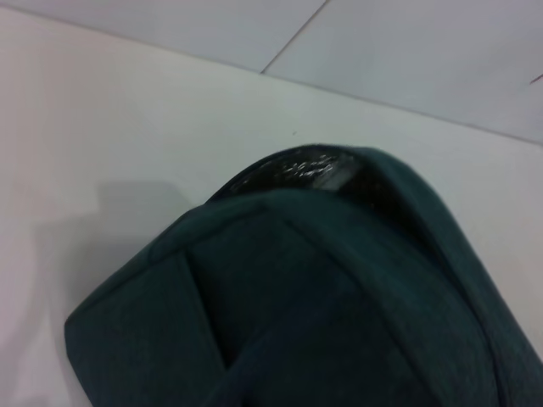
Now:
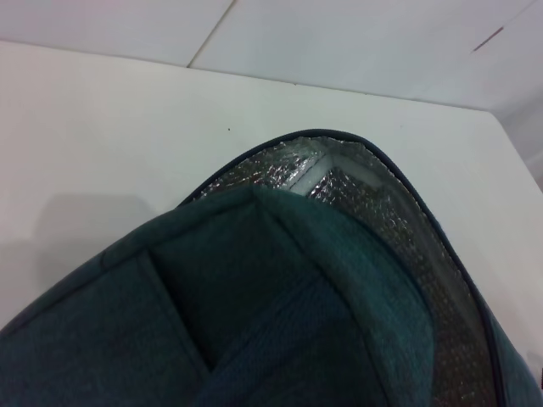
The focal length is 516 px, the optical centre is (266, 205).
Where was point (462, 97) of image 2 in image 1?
[515, 127]
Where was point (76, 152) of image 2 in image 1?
[162, 139]
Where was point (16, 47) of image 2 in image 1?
[117, 40]
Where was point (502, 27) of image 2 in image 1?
out of view
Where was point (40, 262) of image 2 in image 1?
[127, 232]
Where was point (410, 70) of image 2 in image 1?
[467, 96]
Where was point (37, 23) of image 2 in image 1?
[139, 21]
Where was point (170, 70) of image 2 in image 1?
[246, 75]
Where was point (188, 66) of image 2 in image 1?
[262, 72]
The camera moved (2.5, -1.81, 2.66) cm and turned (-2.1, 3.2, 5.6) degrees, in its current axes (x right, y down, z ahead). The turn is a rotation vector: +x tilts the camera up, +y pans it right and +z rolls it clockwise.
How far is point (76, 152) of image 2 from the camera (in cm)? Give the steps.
Same point in image 1: (162, 139)
Lens distortion: small
Corrected for the turn = (162, 139) rotated by (2.1, -3.2, -5.6) degrees = (124, 131)
Disparity in x = 124 - 76 = 48 px
Pixels from centre = 124 - 266 = -142 px
Depth = (focal length × move right - pixels from centre × move ahead) / disparity = (516 × 2.5 - (-142) × 2.66) / 48 = (1290 - (-377.72)) / 48 = 1667.72 / 48 = 34.7 cm
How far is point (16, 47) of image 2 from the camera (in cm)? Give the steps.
Same point in image 1: (117, 40)
Lens distortion: small
Corrected for the turn = (117, 40) rotated by (2.1, -3.2, -5.6) degrees = (66, 33)
Disparity in x = 66 - 16 = 50 px
Pixels from centre = 66 - 266 = -200 px
Depth = (focal length × move right - pixels from centre × move ahead) / disparity = (516 × 2.5 - (-200) × 2.66) / 50 = (1290 - (-532)) / 50 = 1822 / 50 = 36.4 cm
